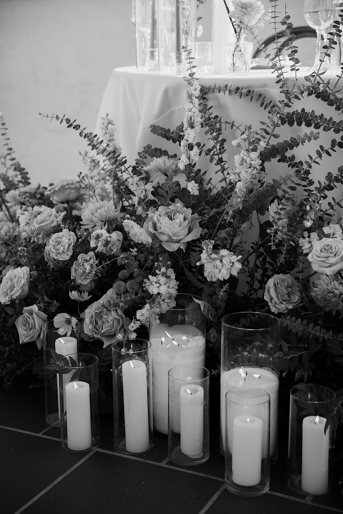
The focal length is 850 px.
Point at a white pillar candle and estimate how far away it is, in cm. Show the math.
Pixel: (170, 359)
Edges: (155, 427), (183, 325)
Span in the image = sqrt((183 - 155)^2 + (427 - 325)^2) = 106 px
True span: about 21.8 cm
Distance = focal length * true span / span in the image = 850 * 21.8 / 106 = 174.8 cm
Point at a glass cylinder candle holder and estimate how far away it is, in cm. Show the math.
Pixel: (250, 363)
Edges: (247, 313), (270, 463)
Span in the image = sqrt((270 - 247)^2 + (463 - 313)^2) = 152 px
True span: about 29.6 cm
Distance = focal length * true span / span in the image = 850 * 29.6 / 152 = 165.5 cm
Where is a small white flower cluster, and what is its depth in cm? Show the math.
Pixel: (191, 124)
Edges: (182, 171), (194, 78)
Span in the image = sqrt((194 - 182)^2 + (171 - 78)^2) = 94 px
True span: about 19.0 cm
Distance = focal length * true span / span in the image = 850 * 19.0 / 94 = 171.8 cm
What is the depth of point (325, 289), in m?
1.594
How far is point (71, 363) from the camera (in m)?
1.722
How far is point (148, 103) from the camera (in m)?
1.993
